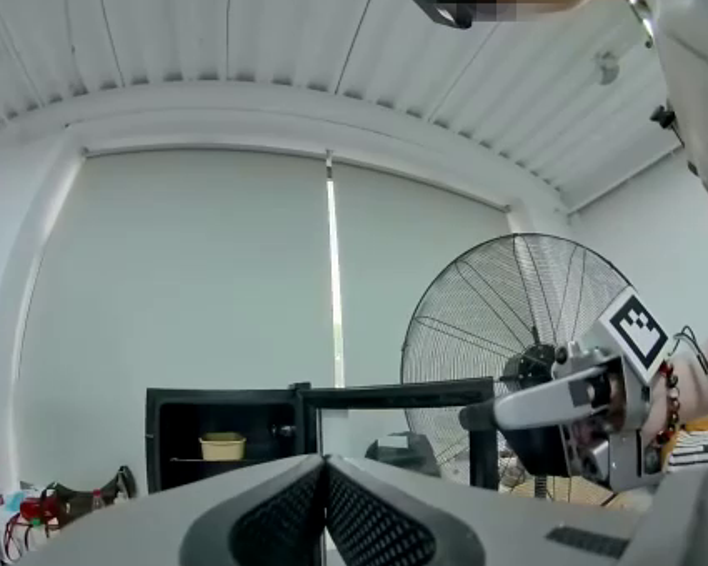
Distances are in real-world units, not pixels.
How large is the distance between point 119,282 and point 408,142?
6.660ft

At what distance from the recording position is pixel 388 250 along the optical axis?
5.143ft

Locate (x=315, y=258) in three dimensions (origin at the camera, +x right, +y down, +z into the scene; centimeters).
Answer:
(-20.6, -13.5, 137.3)

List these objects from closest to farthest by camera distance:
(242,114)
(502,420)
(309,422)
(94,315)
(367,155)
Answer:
(502,420) < (309,422) < (94,315) < (242,114) < (367,155)

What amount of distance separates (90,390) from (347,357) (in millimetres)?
1276

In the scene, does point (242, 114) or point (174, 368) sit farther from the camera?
point (242, 114)

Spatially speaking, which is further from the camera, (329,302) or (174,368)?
(329,302)

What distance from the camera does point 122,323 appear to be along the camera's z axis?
885 millimetres

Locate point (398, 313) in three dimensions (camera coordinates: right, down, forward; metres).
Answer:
(0.256, 0.169, 1.420)

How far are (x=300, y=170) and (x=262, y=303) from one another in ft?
3.087

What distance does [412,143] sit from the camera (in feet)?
5.940

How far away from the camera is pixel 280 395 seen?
1.695 feet

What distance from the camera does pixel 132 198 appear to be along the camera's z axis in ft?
3.729

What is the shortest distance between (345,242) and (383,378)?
2.604 feet

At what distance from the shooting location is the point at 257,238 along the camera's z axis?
1.300m

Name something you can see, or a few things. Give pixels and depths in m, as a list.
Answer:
- pale yellow container [222,446]: 0.448 m

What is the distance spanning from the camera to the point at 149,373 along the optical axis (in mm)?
852

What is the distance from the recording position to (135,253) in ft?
3.391
